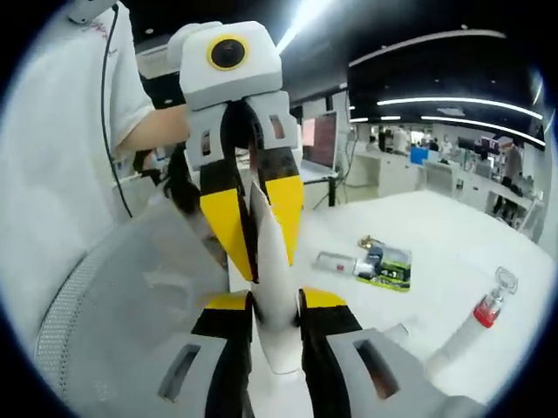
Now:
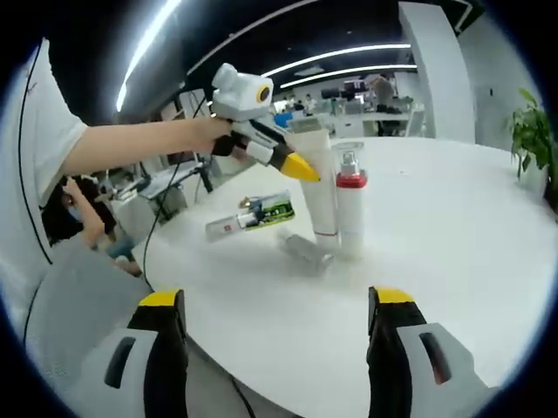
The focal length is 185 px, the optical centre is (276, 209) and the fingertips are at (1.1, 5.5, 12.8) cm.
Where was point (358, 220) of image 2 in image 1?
[462, 351]
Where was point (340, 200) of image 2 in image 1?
[464, 326]
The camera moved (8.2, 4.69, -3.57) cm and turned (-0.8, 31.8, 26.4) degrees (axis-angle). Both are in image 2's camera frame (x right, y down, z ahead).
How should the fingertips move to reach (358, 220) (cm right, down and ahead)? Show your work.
Match in image 1: (462, 351)
Lens distortion: too large to triangulate
Depth by eye ≈ 22.2 cm
Right of the camera ≈ 10.6 cm
Down from the camera ≈ 1.4 cm
From the fingertips = (right, down, depth) - fingertips = (10.6, 1.4, 22.2) - (1.1, 5.5, 12.8) = (9.5, -4.1, 9.4) cm
Would the fingertips close on that exact spot? no
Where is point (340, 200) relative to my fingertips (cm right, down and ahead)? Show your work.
Match in image 1: (464, 326)
Lens distortion: too large to triangulate
Depth by eye ≈ 22.5 cm
Right of the camera ≈ 8.1 cm
Down from the camera ≈ -1.2 cm
From the fingertips = (right, down, depth) - fingertips = (8.1, -1.2, 22.5) - (1.1, 5.5, 12.8) = (7.0, -6.7, 9.7) cm
Would the fingertips close on that exact spot? no
